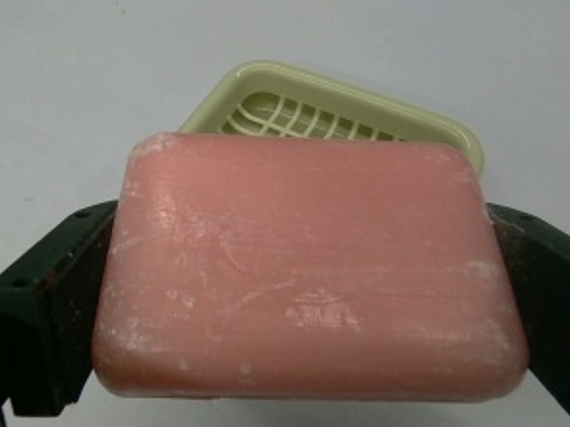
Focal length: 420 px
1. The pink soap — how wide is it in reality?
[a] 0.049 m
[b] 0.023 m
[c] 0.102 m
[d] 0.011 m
[a]
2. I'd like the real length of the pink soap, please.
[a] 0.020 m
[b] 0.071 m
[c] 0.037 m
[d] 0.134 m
[b]
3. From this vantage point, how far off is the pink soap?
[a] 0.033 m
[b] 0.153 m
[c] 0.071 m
[c]
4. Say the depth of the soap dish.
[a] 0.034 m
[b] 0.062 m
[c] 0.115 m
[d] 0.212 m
[d]
